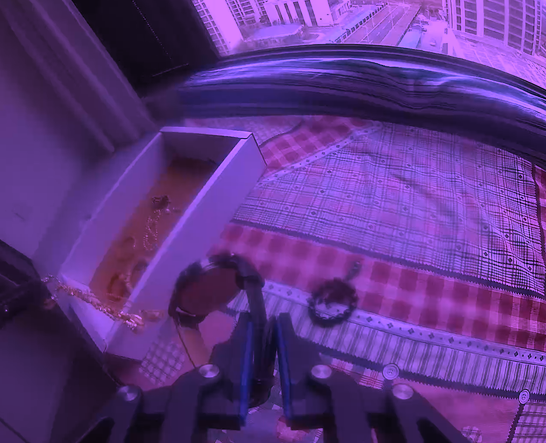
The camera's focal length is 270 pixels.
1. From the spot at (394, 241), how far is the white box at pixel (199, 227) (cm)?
32.9
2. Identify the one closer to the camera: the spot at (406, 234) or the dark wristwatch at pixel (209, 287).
dark wristwatch at pixel (209, 287)
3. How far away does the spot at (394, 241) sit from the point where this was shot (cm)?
39.4
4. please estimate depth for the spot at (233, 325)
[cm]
39.4
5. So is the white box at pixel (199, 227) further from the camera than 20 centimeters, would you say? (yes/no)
Yes.
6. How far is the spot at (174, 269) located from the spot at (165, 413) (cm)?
39.9
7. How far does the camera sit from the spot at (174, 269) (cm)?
42.5
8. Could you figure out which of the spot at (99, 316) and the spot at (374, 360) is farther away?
spot at (99, 316)
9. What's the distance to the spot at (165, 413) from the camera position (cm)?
5.2
